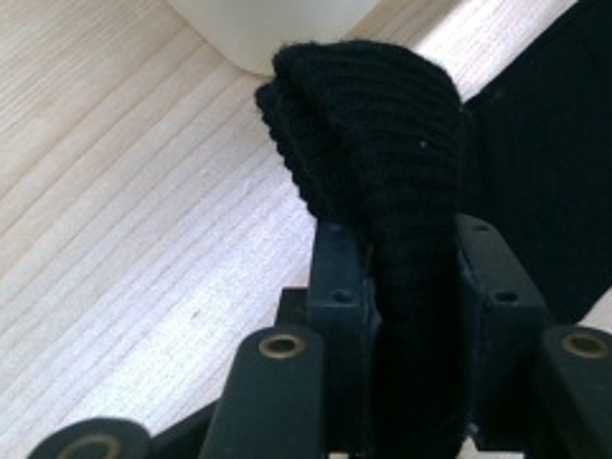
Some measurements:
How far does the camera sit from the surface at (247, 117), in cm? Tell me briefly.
20.8cm, roughly.
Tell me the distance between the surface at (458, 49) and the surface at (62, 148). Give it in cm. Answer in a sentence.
That's roughly 15.3cm.
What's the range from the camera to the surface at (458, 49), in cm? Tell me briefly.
Depth: 20.8cm.
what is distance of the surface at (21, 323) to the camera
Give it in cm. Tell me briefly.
About 19.9cm from the camera.
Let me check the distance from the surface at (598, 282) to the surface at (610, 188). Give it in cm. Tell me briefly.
Straight line: 3.5cm.
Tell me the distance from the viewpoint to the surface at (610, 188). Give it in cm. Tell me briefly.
Around 19.2cm.
